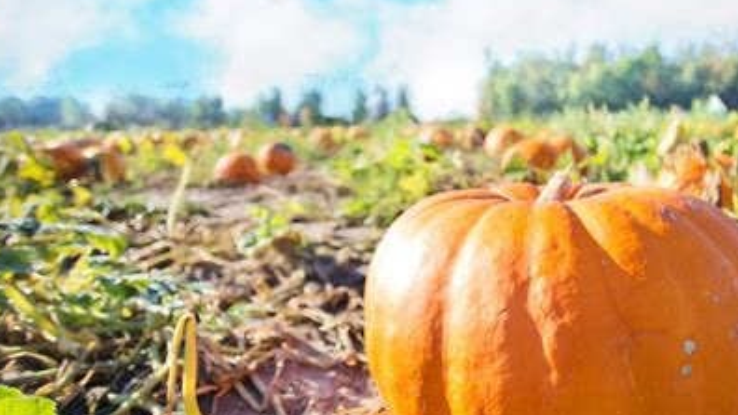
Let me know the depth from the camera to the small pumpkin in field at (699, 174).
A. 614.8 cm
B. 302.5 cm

B

